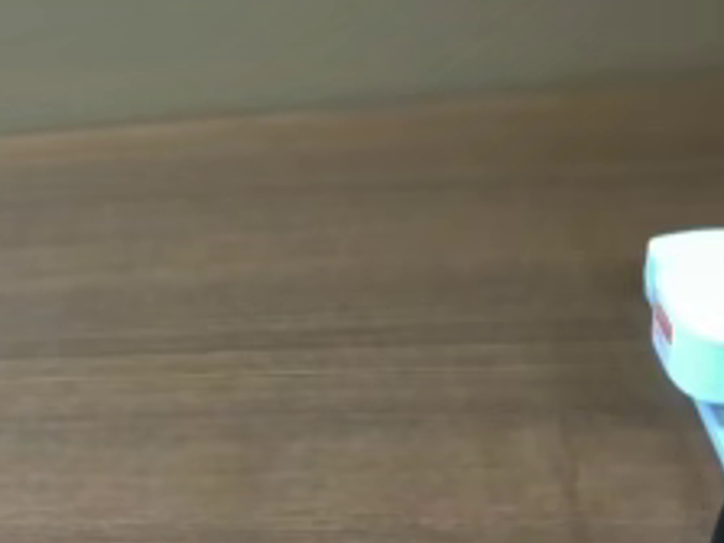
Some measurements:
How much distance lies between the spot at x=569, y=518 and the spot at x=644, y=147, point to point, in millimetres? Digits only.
256
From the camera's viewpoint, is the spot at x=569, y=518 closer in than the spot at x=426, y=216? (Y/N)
Y
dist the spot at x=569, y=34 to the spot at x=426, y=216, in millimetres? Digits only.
171
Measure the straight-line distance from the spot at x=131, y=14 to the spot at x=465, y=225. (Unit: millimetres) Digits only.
236
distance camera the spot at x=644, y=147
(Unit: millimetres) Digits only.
549
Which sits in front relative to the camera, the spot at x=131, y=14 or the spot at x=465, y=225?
spot at x=465, y=225
